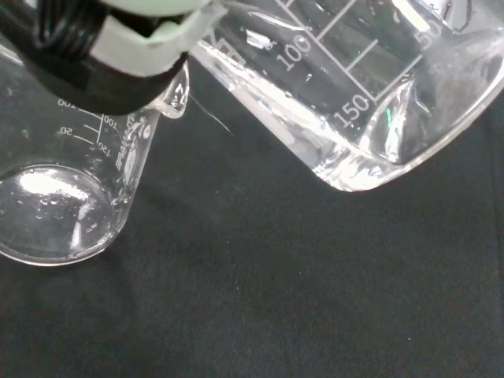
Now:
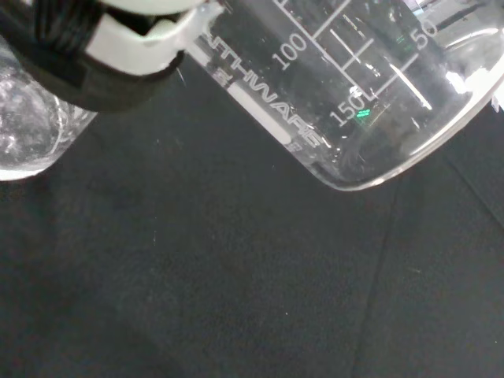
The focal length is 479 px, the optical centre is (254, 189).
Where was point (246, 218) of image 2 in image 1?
[331, 246]
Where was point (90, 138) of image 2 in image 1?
[150, 204]
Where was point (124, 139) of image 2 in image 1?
[183, 198]
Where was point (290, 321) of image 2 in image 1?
[416, 347]
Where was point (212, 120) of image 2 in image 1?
[267, 160]
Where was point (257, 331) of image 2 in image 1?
[381, 365]
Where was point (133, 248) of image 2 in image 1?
[218, 301]
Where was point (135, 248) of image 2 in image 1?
[220, 301]
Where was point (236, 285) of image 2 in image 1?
[341, 318]
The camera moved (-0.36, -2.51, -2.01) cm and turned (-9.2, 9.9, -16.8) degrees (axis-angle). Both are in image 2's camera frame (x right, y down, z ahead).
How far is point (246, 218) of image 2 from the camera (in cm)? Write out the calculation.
Match in image 1: (331, 246)
Lens distortion: small
Corrected for the turn = (331, 246) rotated by (9.2, -9.9, 16.8) degrees = (240, 177)
Shift in y = 177 − 218 = -41 px
Pixels from centre = 177 − 189 = -12 px
Depth = (focal length × move down − pixels from centre × move ahead) / shift = (479 × (-2.51) − (-12) × (-2.01)) / (-41) = (-1202.29 − 24.12) / (-41) = -1226.41 / (-41) = 29.9 cm
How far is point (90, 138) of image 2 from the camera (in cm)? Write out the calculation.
Match in image 1: (150, 204)
Lens distortion: small
Corrected for the turn = (150, 204) rotated by (9.2, -9.9, 16.8) degrees = (70, 81)
Shift in y = 81 − 138 = -57 px
Pixels from centre = 81 − 189 = -108 px
Depth = (focal length × move down − pixels from centre × move ahead) / shift = (479 × (-2.51) − (-108) × (-2.01)) / (-57) = (-1202.29 − 217.08) / (-57) = -1419.37 / (-57) = 24.9 cm
